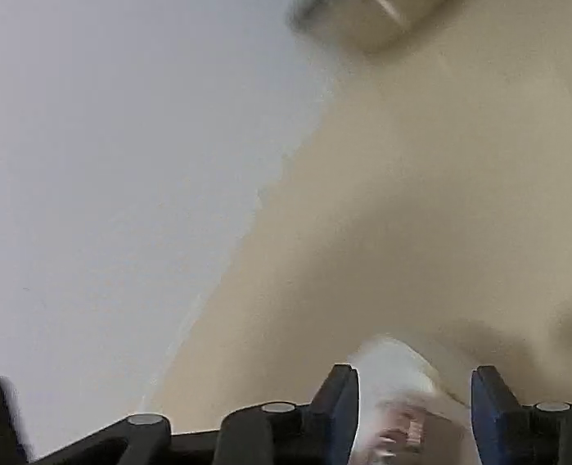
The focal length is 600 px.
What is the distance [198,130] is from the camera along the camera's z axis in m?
0.666

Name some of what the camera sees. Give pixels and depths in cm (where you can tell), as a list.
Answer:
- sneaker [398,370]
- white wall [15,23]: 56.8 cm

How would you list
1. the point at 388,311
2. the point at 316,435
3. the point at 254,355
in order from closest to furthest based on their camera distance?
the point at 316,435 < the point at 388,311 < the point at 254,355

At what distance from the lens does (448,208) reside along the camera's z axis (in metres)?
0.379

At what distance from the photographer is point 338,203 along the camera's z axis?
51.7 centimetres

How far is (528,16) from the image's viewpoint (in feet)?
1.539

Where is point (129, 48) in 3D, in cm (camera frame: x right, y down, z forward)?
(-17.6, -19.6, 63.3)

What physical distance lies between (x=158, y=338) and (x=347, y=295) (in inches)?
11.10

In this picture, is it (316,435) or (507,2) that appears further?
(507,2)

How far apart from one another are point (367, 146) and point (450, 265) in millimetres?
226

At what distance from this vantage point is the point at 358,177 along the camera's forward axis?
51.8cm

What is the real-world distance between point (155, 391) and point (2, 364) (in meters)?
0.157

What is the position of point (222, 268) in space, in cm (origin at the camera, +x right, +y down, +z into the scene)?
(-6.7, 3.7, 64.4)

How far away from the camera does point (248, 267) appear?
0.587 meters

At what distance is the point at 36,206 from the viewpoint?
1.869 ft

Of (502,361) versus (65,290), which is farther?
(65,290)

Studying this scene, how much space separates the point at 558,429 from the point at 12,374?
55.9 cm

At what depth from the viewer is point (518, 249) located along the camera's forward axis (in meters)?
0.301
